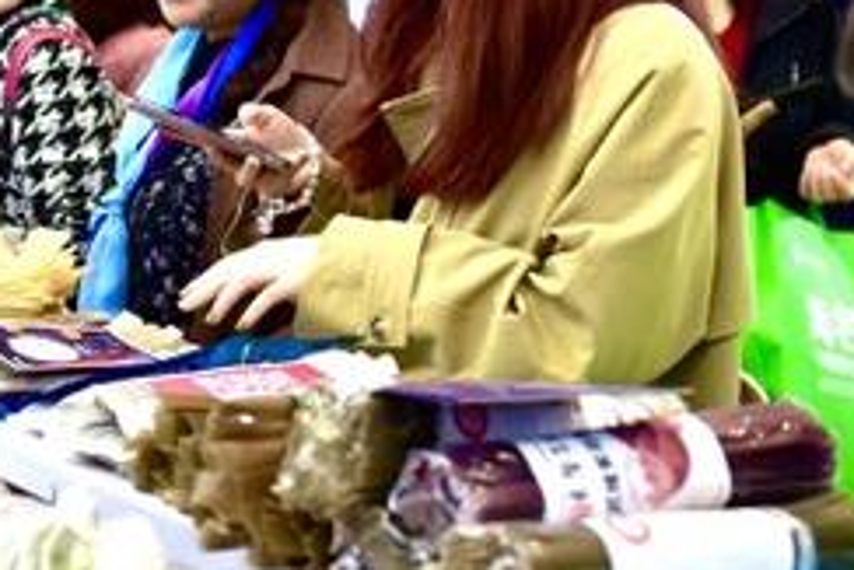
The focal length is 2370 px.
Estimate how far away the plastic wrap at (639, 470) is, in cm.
164.3
